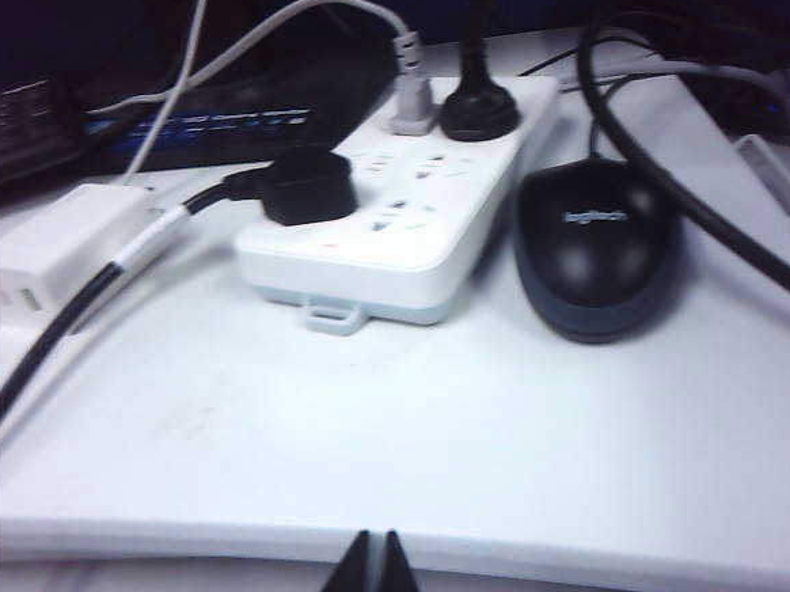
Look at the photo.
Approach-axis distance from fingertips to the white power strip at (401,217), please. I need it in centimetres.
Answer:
15.2 cm
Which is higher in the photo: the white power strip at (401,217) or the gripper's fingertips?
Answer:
the white power strip at (401,217)
